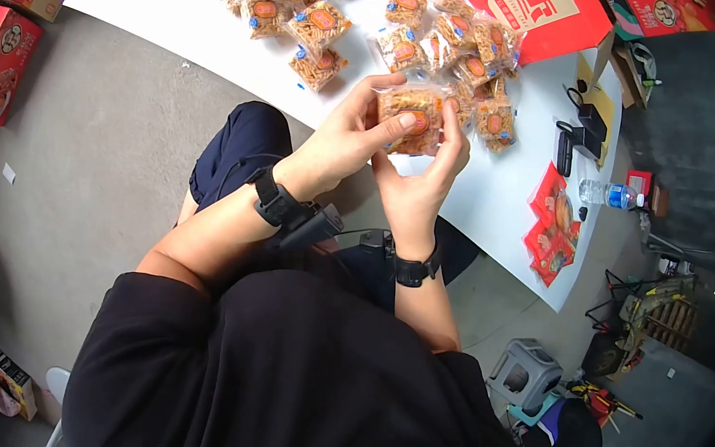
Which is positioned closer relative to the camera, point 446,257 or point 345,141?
point 345,141

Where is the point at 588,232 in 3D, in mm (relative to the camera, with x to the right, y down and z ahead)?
(785, 42, 761)

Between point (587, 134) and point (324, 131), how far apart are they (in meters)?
0.744

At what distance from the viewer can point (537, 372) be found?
121.3 cm

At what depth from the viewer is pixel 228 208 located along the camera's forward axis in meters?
0.265

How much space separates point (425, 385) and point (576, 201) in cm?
77.6

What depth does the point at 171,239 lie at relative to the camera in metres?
0.266

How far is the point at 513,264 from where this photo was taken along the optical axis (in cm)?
61.7

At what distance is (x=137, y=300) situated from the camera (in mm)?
172

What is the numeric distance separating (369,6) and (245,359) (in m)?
0.529

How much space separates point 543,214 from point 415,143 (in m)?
0.490

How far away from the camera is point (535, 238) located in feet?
1.981

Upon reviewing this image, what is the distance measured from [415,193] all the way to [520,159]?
1.379 ft

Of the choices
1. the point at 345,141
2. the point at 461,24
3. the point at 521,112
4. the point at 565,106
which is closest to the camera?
the point at 345,141

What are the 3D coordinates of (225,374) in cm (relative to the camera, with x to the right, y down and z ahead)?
(-7.7, 9.3, 14.8)

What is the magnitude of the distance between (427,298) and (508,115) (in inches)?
13.51

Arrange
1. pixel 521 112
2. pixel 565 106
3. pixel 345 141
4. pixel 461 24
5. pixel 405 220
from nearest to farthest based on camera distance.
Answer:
pixel 345 141, pixel 405 220, pixel 461 24, pixel 521 112, pixel 565 106

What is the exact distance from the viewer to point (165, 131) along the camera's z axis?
2.375ft

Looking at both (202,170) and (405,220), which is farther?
(202,170)

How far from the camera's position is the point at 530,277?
0.657 metres

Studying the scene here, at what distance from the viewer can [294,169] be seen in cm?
25.9

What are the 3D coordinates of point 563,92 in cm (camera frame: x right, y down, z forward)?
(56.5, -33.2, 58.6)
